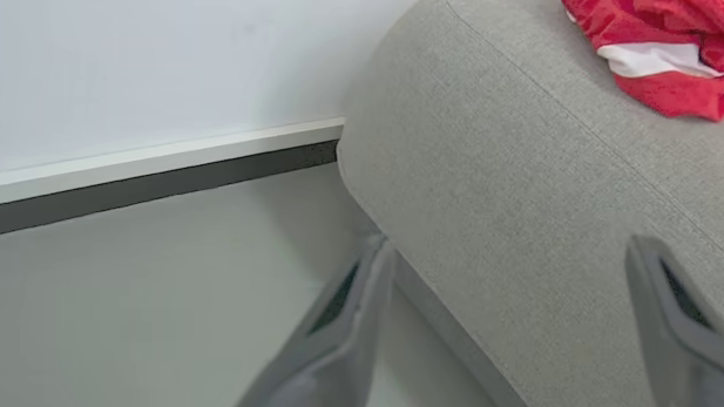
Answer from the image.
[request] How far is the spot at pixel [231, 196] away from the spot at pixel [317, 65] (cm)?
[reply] 18.6cm
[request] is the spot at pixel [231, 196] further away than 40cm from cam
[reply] yes
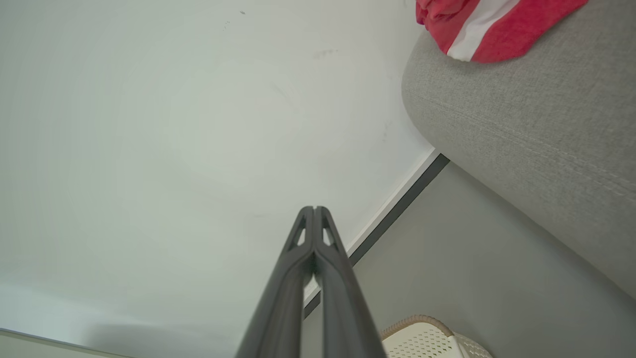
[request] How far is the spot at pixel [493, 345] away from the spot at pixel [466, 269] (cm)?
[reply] 14.7cm
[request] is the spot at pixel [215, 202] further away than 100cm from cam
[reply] no
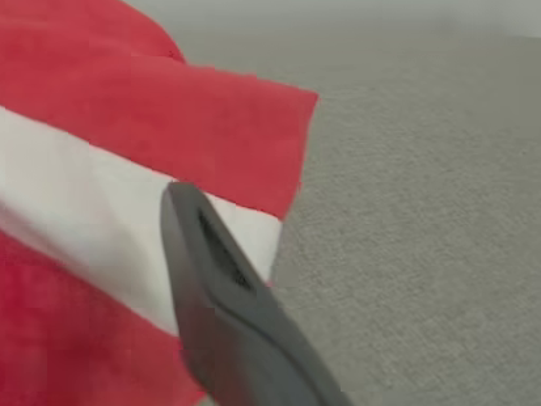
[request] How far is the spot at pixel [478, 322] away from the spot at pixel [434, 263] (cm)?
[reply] 2.3cm
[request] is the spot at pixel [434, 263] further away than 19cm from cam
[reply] yes
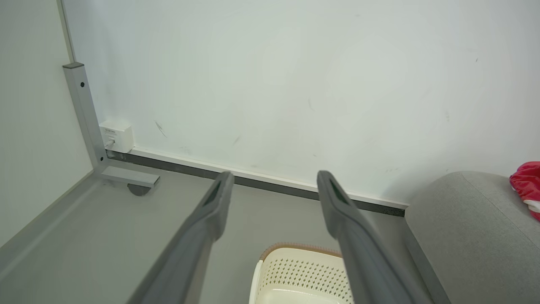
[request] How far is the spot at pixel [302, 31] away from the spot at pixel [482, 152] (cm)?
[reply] 73.6cm
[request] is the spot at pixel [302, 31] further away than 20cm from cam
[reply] yes
